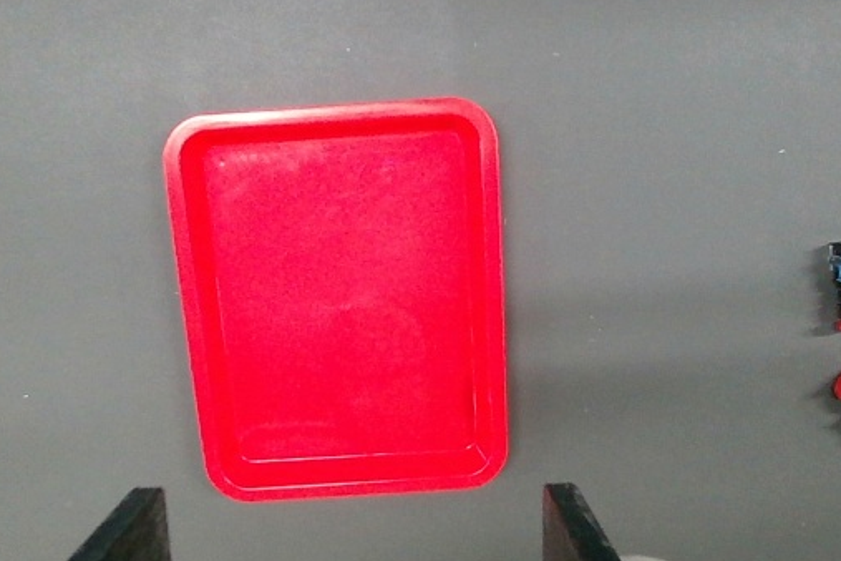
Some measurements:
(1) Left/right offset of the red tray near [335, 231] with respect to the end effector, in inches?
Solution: 1.7 left
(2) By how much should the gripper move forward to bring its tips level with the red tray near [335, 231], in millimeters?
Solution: 388
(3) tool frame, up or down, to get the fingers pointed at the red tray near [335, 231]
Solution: up
